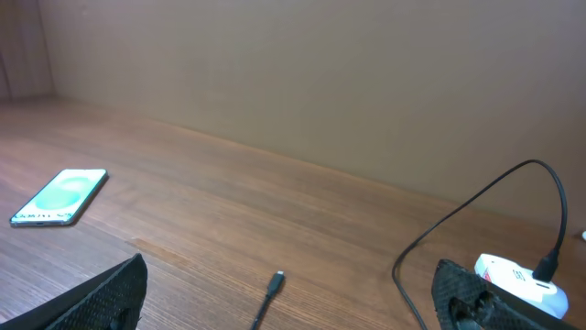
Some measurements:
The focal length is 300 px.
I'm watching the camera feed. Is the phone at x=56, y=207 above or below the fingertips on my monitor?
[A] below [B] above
[B] above
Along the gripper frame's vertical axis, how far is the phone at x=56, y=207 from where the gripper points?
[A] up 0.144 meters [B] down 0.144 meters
[B] down 0.144 meters
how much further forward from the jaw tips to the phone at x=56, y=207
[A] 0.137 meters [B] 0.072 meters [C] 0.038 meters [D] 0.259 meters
[D] 0.259 meters
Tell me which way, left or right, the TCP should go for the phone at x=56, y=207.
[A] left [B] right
[A] left
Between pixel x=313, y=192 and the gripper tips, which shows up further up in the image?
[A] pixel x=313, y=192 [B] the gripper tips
[A] pixel x=313, y=192
